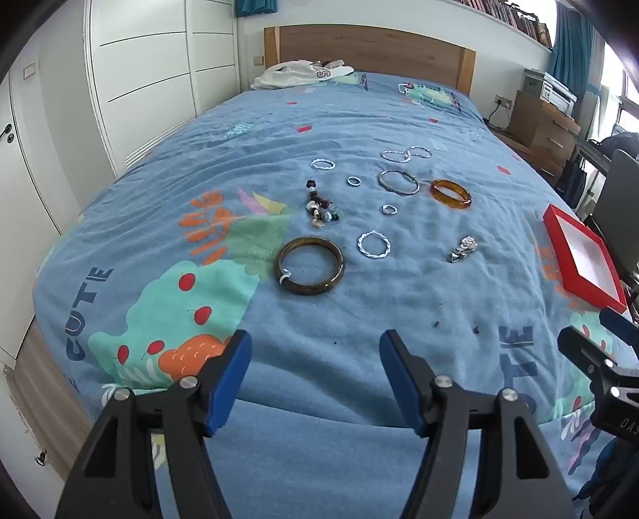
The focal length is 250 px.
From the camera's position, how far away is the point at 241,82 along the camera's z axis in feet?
5.118

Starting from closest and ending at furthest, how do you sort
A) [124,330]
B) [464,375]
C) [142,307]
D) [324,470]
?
[324,470] < [464,375] < [124,330] < [142,307]

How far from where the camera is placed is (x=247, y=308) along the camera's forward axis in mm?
229

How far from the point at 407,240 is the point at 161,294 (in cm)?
30.2

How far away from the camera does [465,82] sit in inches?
45.69

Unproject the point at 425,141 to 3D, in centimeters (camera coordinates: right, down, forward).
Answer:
(28.4, -32.9, 52.9)

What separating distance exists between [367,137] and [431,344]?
1.521 feet

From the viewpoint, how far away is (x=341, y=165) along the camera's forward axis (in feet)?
1.314

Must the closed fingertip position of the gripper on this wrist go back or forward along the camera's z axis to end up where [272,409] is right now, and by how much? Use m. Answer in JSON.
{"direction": "forward", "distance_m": 0.034}

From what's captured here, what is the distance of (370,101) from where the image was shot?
0.856m

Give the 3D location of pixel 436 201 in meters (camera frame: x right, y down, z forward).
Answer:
(0.185, -0.104, 0.338)

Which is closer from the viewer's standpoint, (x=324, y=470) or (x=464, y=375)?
(x=324, y=470)

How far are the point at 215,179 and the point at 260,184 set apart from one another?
0.092 metres

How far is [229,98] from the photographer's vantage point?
1.503m

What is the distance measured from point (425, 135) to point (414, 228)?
0.464 metres

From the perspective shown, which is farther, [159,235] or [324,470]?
[159,235]

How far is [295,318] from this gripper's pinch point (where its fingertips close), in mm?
96

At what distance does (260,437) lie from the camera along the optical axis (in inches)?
5.89

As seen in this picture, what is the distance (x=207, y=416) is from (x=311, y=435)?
12.2cm

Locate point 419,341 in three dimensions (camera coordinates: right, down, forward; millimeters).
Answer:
(93, 66, 202)

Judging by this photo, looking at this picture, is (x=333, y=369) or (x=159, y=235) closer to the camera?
(x=333, y=369)

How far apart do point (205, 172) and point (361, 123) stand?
44.3 cm

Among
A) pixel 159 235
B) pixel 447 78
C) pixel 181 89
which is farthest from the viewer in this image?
pixel 447 78

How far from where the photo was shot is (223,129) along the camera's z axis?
22.90 inches

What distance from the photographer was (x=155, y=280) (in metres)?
0.252

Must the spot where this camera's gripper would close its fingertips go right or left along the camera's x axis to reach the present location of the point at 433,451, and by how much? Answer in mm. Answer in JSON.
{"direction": "right", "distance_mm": 31}

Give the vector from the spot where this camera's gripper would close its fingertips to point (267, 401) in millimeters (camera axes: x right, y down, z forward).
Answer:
(-38, 70, 39)
